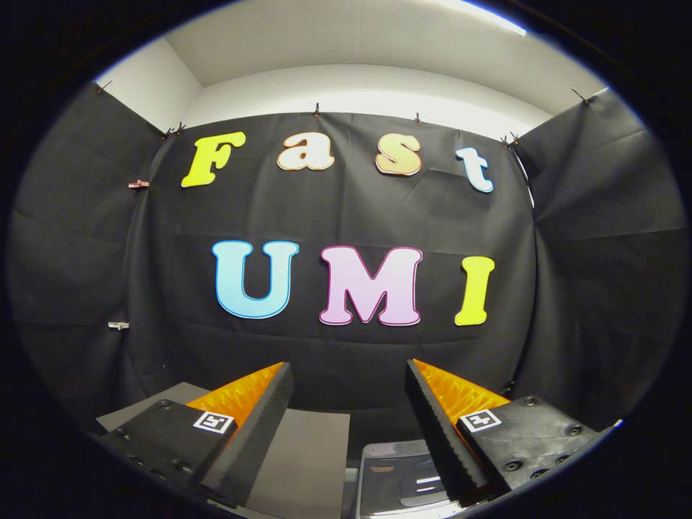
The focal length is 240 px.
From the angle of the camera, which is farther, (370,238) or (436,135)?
(436,135)

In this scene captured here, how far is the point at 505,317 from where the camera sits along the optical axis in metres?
0.80

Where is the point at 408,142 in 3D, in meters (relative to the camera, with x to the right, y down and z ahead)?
(0.268, -0.595, 0.895)

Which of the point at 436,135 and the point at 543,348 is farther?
the point at 436,135

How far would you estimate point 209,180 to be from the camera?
0.81 meters

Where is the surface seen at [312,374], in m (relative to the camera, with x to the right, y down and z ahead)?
(-0.123, 0.468, 0.744)

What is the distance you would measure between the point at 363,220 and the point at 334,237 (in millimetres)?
126

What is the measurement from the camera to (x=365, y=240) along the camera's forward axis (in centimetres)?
82.1

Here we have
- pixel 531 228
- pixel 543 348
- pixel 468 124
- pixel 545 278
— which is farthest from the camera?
pixel 468 124

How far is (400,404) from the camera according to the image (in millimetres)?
733

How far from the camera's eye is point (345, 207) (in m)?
0.83

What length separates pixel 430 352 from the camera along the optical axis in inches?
30.41

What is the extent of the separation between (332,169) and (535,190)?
1015 mm

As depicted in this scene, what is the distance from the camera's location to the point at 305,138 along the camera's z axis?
870 mm

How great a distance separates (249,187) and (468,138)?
1065mm

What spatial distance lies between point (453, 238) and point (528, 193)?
61.1 cm

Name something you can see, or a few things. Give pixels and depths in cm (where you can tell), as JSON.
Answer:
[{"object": "grey panel", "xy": [309, 454]}, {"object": "black cloth wall", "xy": [347, 216], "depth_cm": 83.0}, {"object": "washing machine", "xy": [399, 476]}]

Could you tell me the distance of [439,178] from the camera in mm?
877
